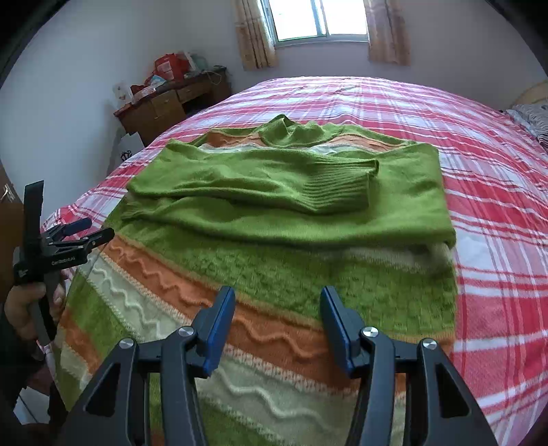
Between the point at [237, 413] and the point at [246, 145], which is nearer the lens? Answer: The point at [237, 413].
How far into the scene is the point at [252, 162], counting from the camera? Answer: 9.5in.
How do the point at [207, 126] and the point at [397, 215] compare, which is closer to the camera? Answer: The point at [397, 215].
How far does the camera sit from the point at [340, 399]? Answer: 3.1in.
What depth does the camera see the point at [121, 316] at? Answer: 5.3in.
